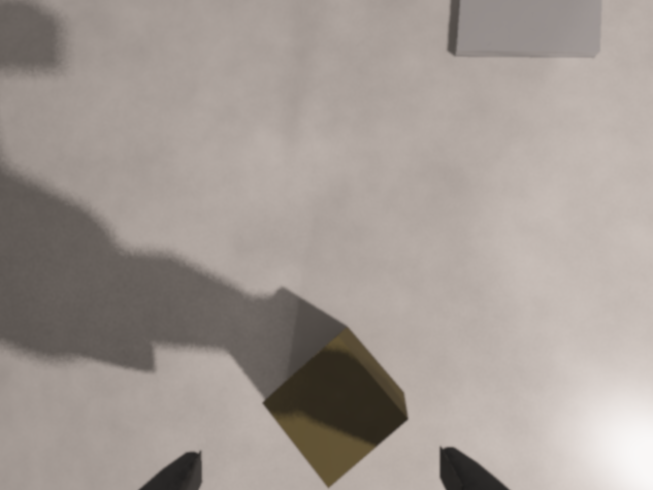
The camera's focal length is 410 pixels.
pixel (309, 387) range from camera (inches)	7
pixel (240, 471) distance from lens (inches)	9
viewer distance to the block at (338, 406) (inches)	7
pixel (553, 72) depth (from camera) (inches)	9
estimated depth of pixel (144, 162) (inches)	10
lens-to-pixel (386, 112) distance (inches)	10
